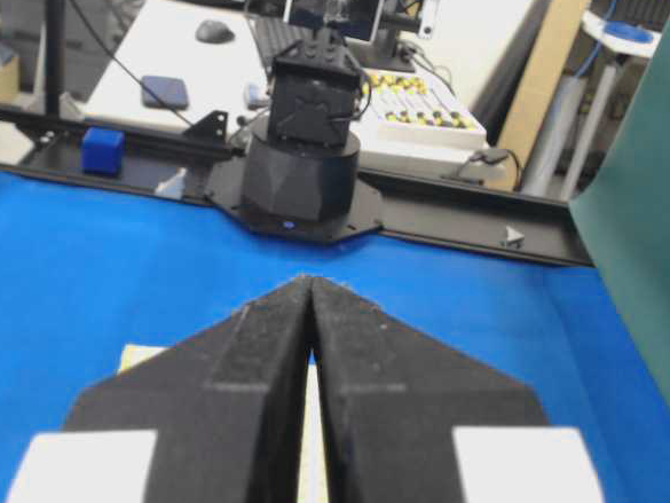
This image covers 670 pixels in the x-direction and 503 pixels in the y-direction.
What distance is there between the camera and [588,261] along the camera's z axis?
0.843m

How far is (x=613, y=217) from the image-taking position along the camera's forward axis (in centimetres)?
75.7

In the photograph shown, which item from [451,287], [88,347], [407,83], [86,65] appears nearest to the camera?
[88,347]

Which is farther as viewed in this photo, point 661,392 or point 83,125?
point 83,125

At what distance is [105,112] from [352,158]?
17.41 inches

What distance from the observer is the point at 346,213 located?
2.675 ft

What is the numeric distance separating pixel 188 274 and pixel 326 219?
0.547ft

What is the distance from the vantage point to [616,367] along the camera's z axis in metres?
0.674

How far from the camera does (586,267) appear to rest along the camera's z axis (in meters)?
0.837

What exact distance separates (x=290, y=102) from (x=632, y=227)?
0.348 meters

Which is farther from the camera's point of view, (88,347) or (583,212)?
(583,212)

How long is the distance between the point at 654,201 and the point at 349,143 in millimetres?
299

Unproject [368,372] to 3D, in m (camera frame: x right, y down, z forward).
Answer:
(0.004, 0.014, 0.087)

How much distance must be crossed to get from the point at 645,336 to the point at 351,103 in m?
0.345

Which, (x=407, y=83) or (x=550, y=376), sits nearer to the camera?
(x=550, y=376)

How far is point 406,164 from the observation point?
1080 millimetres

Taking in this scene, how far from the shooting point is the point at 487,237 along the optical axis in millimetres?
866

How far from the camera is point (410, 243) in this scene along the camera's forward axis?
2.697 ft

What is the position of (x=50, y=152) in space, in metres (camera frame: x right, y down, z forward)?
(-0.342, -0.119, 0.891)

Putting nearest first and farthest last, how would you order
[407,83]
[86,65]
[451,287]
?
[451,287] → [407,83] → [86,65]

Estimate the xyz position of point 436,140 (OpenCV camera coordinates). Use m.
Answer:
(0.152, -0.165, 1.117)

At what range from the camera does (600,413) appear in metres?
0.615

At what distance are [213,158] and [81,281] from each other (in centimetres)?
30.4
